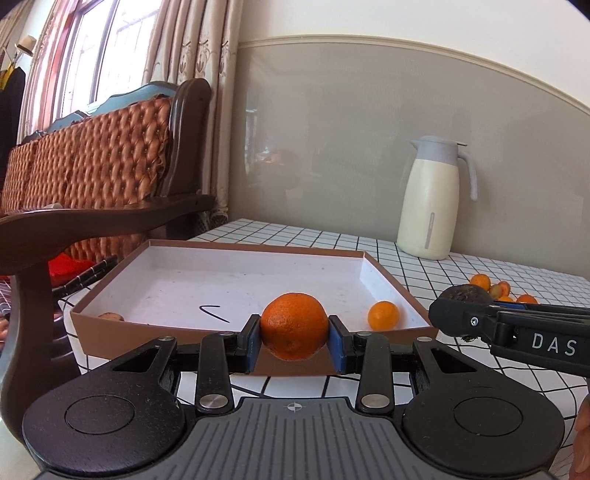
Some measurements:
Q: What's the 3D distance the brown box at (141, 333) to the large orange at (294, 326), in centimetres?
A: 13.0
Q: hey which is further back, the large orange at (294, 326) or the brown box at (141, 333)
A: brown box
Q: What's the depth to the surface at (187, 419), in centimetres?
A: 5.4
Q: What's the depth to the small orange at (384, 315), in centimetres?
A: 27.0
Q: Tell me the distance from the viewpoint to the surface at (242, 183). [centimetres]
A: 76.9
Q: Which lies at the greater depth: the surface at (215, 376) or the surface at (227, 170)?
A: surface at (227, 170)
